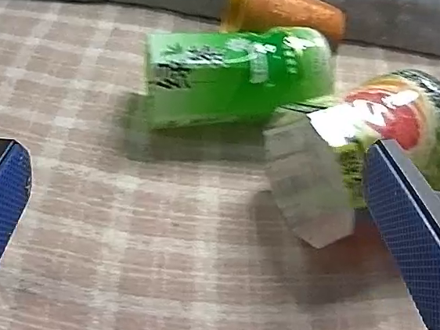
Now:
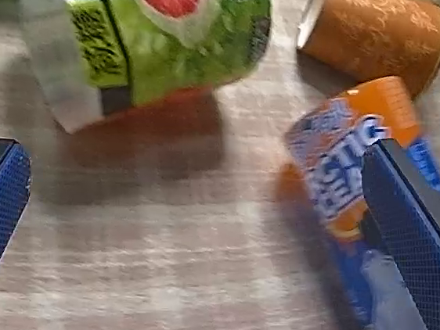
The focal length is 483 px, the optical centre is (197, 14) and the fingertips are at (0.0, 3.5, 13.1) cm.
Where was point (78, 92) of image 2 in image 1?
[316, 214]
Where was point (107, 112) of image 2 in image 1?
[355, 228]
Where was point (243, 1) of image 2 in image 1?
out of view
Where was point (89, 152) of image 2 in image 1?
[331, 261]
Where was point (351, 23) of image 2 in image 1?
out of view
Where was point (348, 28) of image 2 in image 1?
out of view
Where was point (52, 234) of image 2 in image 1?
[308, 327]
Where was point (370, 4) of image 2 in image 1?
out of view
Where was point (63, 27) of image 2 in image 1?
[299, 164]
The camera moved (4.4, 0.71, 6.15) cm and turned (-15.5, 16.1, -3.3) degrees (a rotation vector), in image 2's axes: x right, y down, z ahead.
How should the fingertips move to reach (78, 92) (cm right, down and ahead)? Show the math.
Match in image 1: (316, 214)
Lens distortion: too large to triangulate
Depth ≈ 17.5 cm
Right of the camera = (x - centre x) * depth / focal length = (78 - 197) * 17.5 / 483 = -4.3 cm
Down from the camera = (y - centre y) * depth / focal length = (92 - 14) * 17.5 / 483 = 2.8 cm
Offset = (right, down, depth) - fingertips = (-4.3, 2.8, 17.5) - (0.0, 3.5, 13.1) = (-4.3, -0.7, 4.4) cm
Between the fingers? no
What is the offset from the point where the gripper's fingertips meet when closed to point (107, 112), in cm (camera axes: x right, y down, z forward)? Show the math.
Match in image 1: (355, 228)
Lens distortion: too large to triangulate
Depth ≈ 18.6 cm
Right of the camera = (x - centre x) * depth / focal length = (107 - 197) * 18.6 / 483 = -3.5 cm
Down from the camera = (y - centre y) * depth / focal length = (112 - 14) * 18.6 / 483 = 3.8 cm
Offset = (right, down, depth) - fingertips = (-3.5, 3.8, 18.6) - (0.0, 3.5, 13.1) = (-3.5, 0.3, 5.5) cm
Between the fingers? no
